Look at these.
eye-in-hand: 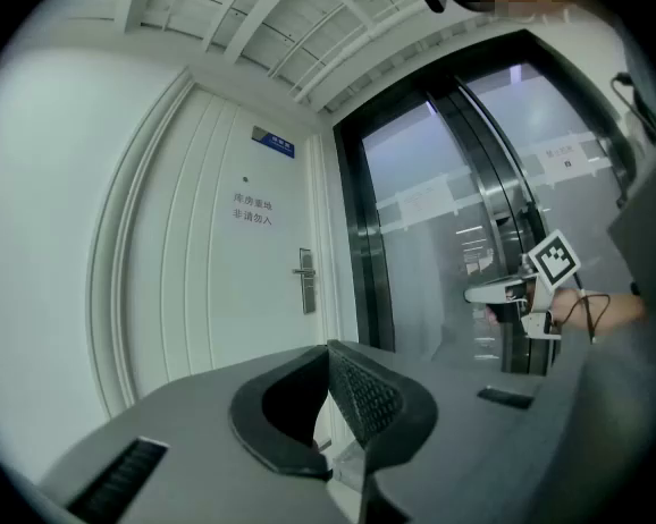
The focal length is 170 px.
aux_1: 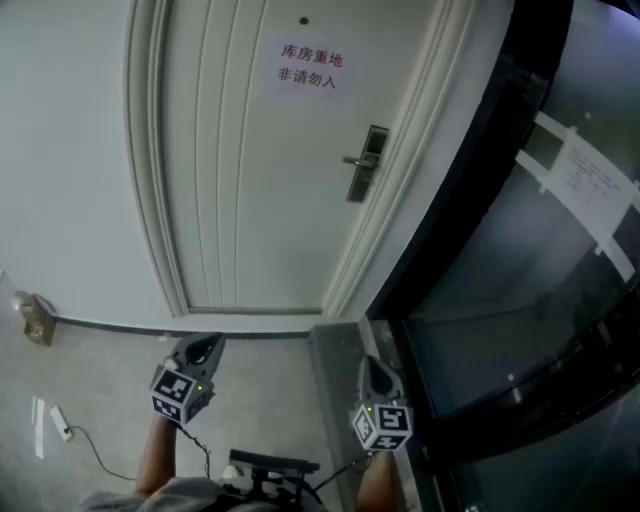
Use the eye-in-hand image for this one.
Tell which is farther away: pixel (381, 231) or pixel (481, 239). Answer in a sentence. Of pixel (381, 231) and pixel (481, 239), the one sitting further away is pixel (381, 231).
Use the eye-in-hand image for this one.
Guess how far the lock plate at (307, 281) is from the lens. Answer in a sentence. The z-distance from the camera to the lock plate at (307, 281) is 87.3 centimeters.
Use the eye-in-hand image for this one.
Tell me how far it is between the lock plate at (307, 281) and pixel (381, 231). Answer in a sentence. From the lock plate at (307, 281) to pixel (381, 231) it is 63.5 centimeters.
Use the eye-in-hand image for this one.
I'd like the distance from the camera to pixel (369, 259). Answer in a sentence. Looking through the camera, pixel (369, 259) is about 117.4 centimeters away.
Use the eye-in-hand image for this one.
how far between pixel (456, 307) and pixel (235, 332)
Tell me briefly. Straight-line distance, pixel (456, 307) to pixel (235, 332): 108.9 centimeters.
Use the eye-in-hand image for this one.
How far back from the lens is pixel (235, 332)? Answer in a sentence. In camera coordinates, pixel (235, 332) has a depth of 57.7 centimeters.
